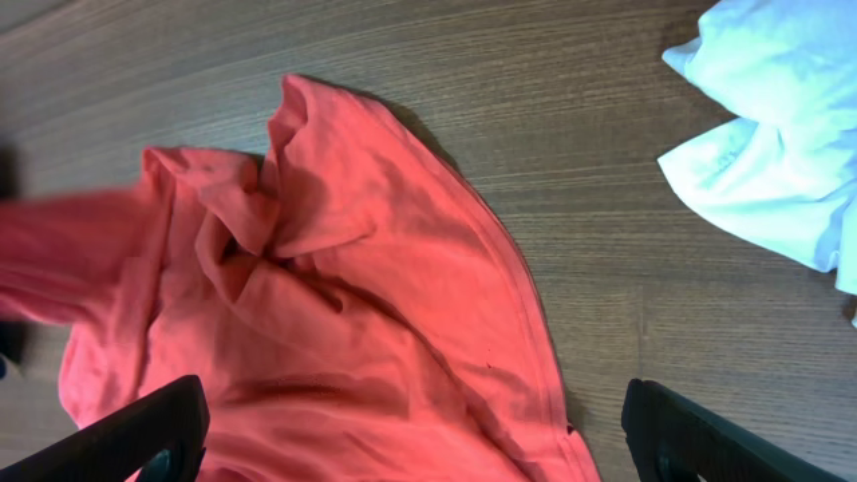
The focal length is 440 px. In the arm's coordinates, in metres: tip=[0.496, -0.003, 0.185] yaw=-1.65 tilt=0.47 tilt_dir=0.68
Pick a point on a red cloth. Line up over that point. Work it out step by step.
Red cloth: pixel (311, 279)
Where the gripper would land: (527, 268)
Error right in the image ≈ -0.164 m
Error up in the image ≈ -0.018 m
Image right, in the arm's axes = (cos(yaw), sin(yaw)) = (cos(-1.65), sin(-1.65)) = (-0.079, -0.997)
Image up, in the arm's axes = (-sin(yaw), cos(yaw)) = (0.997, -0.079)
Move = error right × image right + error up × image up = -0.164 × (-0.079, -0.997) + (-0.018) × (0.997, -0.079) = (-0.005, 0.165) m
Target = tip + move = (0.496, -0.003) + (-0.005, 0.165) = (0.491, 0.162) m
Length of the move = √((-0.005)² + 0.165²) = 0.165 m
Lined up before the move (within 0.02 m)? 0.165 ≥ 0.02, so no
